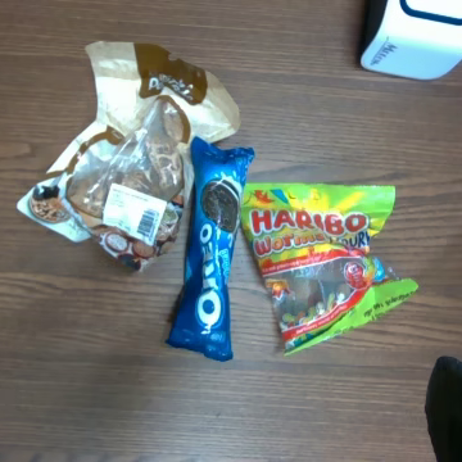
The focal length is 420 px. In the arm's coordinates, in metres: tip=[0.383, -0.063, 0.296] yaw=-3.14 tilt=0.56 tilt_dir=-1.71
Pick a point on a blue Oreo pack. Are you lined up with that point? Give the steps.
Blue Oreo pack: pixel (202, 334)
Spot straight below the gripper: (172, 297)
Gap right in the image ≈ 0.026 m
Gap up in the image ≈ -0.029 m
Image right, in the arm's axes = (cos(yaw), sin(yaw)) = (cos(-3.14), sin(-3.14)) = (-1.000, -0.002)
Image up, in the arm's axes = (-sin(yaw), cos(yaw)) = (0.002, -1.000)
Move = gap right * image right + gap up * image up = 0.026 * (-1.000, -0.002) + (-0.029) * (0.002, -1.000) = (-0.026, 0.029) m
Goal = tip + move = (0.383, -0.063) + (-0.026, 0.029) = (0.357, -0.034) m
Length of the move = sqrt((-0.026)^2 + 0.029^2) = 0.039 m
Lined up (within 0.02 m)? 0.039 >= 0.02, so no
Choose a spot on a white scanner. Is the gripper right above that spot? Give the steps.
White scanner: pixel (421, 31)
Spot straight below the gripper: (172, 297)
Gap right in the image ≈ 0.216 m
Gap up in the image ≈ 0.240 m
Image right, in the arm's axes = (cos(yaw), sin(yaw)) = (cos(-3.14), sin(-3.14)) = (-1.000, -0.002)
Image up, in the arm's axes = (-sin(yaw), cos(yaw)) = (0.002, -1.000)
Move = gap right * image right + gap up * image up = 0.216 * (-1.000, -0.002) + 0.240 * (0.002, -1.000) = (-0.216, -0.240) m
Goal = tip + move = (0.383, -0.063) + (-0.216, -0.240) = (0.167, -0.303) m
Length of the move = sqrt((-0.216)^2 + (-0.240)^2) = 0.323 m
Lined up (within 0.02 m)? 0.323 >= 0.02, so no
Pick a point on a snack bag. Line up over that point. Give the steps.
Snack bag: pixel (312, 223)
Spot straight below the gripper: (172, 297)
Gap right in the image ≈ 0.129 m
Gap up in the image ≈ 0.070 m
Image right, in the arm's axes = (cos(yaw), sin(yaw)) = (cos(-3.14), sin(-3.14)) = (-1.000, -0.002)
Image up, in the arm's axes = (-sin(yaw), cos(yaw)) = (0.002, -1.000)
Move = gap right * image right + gap up * image up = 0.129 * (-1.000, -0.002) + 0.070 * (0.002, -1.000) = (-0.129, -0.070) m
Goal = tip + move = (0.383, -0.063) + (-0.129, -0.070) = (0.254, -0.133) m
Length of the move = sqrt((-0.129)^2 + (-0.070)^2) = 0.147 m
Already lined up (within 0.02 m)? 0.147 >= 0.02, so no
